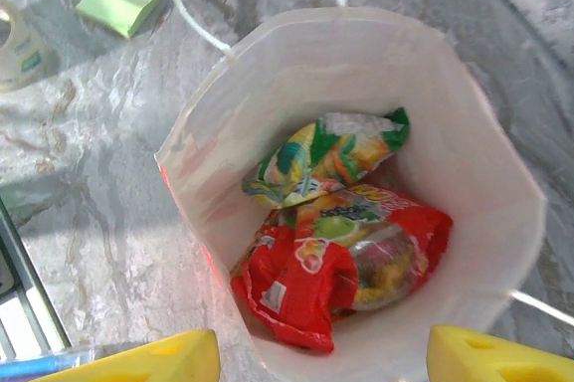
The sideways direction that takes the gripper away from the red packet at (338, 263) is left.
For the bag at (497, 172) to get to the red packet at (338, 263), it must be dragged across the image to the left.
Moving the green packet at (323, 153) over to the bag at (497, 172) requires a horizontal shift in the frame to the right.
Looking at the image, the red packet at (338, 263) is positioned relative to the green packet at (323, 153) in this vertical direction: down.
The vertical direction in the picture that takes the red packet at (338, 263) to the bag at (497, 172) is up.
